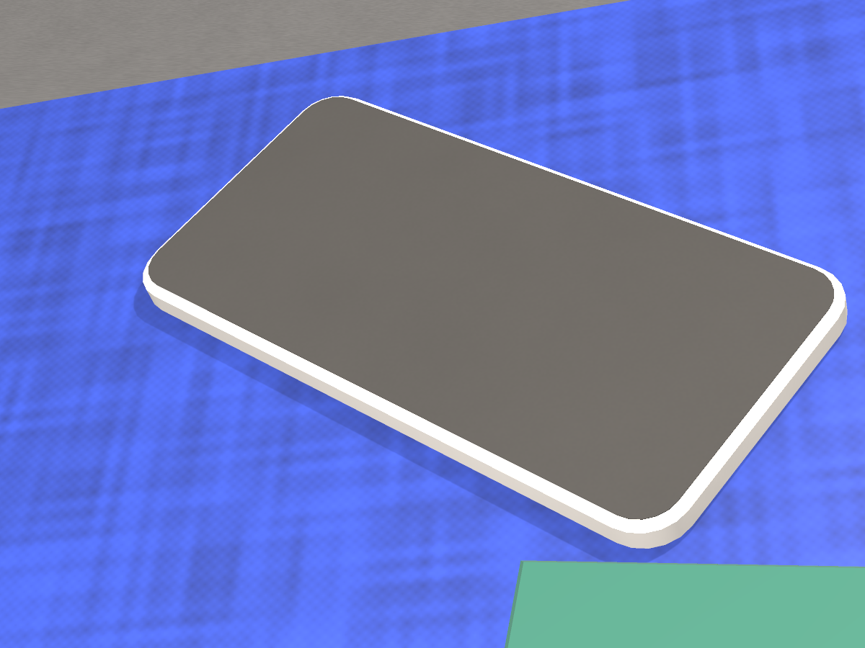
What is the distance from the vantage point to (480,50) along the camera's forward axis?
435 millimetres

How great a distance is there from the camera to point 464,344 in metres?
0.357

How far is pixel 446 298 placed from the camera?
0.367 metres

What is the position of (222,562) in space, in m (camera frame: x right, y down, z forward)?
(-0.042, 0.048, 0.345)

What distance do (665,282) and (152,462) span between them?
116 millimetres

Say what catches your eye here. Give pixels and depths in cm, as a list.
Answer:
- phone (504, 313): 36.0 cm

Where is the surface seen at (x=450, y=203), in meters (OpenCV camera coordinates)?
(0.004, -0.027, 0.387)

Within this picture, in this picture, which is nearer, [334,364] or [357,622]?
[357,622]

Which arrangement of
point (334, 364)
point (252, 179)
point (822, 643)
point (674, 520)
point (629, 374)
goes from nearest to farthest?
point (822, 643) < point (674, 520) < point (629, 374) < point (334, 364) < point (252, 179)

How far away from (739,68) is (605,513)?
0.135 meters

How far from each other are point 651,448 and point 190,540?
0.318 feet

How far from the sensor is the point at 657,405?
0.333 metres

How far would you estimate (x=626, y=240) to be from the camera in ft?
1.196

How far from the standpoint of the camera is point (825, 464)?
12.73 inches

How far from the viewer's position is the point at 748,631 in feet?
0.919

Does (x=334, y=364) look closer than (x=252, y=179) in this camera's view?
Yes

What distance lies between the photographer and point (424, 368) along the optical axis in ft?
1.165

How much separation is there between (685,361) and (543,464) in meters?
0.036
